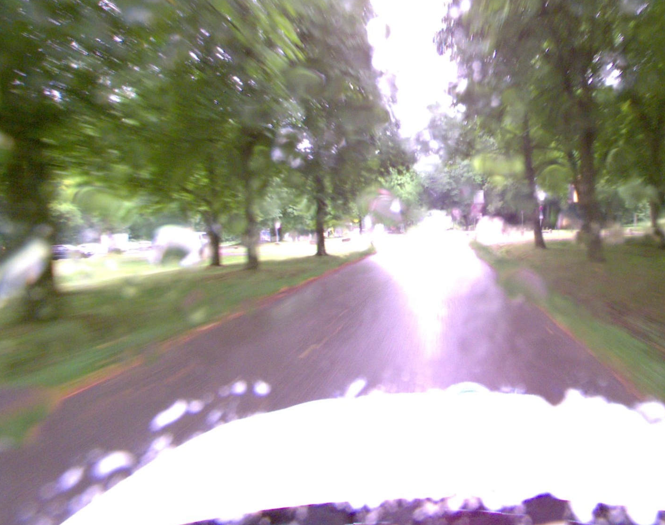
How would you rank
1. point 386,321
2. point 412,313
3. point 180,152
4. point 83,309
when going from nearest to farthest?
point 386,321 < point 412,313 < point 83,309 < point 180,152

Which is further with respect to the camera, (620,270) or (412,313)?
(620,270)

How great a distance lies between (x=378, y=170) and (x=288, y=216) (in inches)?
1711

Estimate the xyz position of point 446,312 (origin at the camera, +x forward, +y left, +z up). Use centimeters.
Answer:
(759, -196, -84)

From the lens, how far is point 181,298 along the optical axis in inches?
487

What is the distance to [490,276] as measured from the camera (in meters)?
12.6

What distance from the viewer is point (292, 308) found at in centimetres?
907

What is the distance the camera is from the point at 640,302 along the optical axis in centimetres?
840

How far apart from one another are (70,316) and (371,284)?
5995mm

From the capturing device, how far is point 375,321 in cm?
709

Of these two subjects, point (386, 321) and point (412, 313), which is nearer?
point (386, 321)

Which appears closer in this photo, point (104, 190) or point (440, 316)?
point (440, 316)

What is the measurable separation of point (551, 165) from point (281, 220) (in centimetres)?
4398

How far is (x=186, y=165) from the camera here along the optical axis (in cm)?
2032

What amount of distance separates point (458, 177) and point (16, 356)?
224ft

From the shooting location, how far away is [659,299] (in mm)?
8194

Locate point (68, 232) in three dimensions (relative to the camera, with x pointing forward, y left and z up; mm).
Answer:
(89390, 42598, 5587)

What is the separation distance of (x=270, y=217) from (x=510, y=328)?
2184 inches

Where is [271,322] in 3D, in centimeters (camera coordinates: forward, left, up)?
(796, 89, -94)

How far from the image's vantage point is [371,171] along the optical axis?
27747 mm

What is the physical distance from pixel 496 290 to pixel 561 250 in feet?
48.0

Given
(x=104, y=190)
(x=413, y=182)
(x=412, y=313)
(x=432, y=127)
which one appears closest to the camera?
(x=412, y=313)

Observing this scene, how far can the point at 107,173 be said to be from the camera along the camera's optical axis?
17995 millimetres
